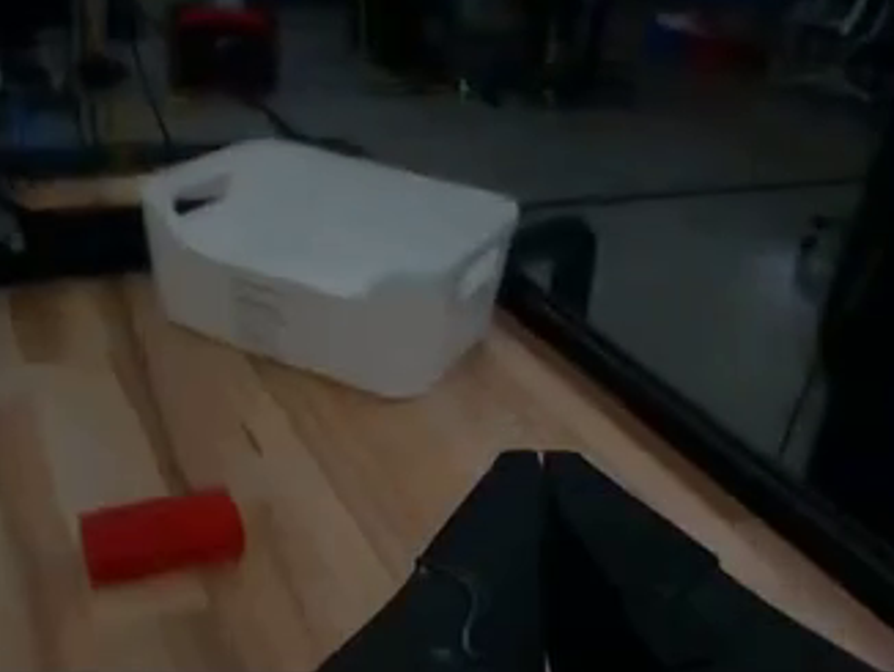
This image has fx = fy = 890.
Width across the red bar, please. 0.029 m
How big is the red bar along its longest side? 0.061 m
